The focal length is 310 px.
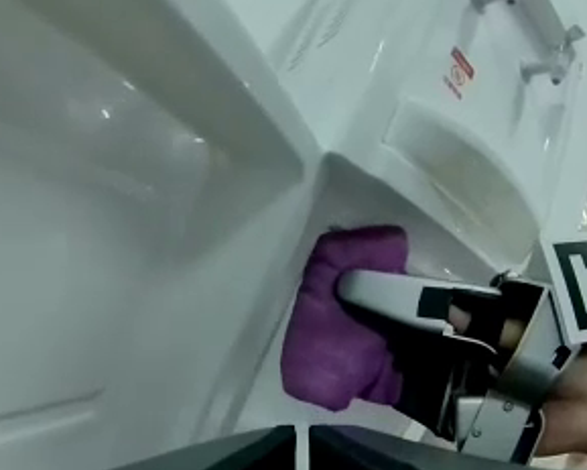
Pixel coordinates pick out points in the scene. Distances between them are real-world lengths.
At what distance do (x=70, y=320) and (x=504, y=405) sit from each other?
22.2 cm

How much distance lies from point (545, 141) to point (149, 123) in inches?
16.46

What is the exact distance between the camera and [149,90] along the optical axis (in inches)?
4.16

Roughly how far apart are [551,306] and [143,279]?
207 millimetres

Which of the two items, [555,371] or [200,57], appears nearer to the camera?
[200,57]

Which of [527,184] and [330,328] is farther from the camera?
[527,184]

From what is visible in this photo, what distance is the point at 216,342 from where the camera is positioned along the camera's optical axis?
16.4cm

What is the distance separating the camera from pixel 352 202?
21.2 centimetres

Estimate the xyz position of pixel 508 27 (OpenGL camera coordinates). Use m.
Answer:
(0.235, 0.239, -0.273)

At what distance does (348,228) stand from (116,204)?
15.0 centimetres

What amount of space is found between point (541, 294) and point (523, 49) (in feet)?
1.064

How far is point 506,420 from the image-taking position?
129 mm

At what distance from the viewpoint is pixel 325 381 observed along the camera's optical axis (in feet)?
0.561

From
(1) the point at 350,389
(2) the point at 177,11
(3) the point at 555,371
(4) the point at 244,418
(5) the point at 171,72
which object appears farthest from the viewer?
(4) the point at 244,418

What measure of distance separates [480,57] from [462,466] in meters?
0.335

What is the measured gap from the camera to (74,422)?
11.7 cm

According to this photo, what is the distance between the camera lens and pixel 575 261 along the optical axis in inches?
5.20

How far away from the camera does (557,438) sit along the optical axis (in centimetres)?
12.3

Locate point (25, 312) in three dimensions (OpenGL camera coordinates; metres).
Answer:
(-0.101, -0.026, -0.091)

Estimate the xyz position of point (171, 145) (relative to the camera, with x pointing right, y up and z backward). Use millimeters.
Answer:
(-52, 40, -128)

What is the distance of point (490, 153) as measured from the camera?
0.184 metres

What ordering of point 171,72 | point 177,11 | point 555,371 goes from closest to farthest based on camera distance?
point 177,11 < point 171,72 < point 555,371
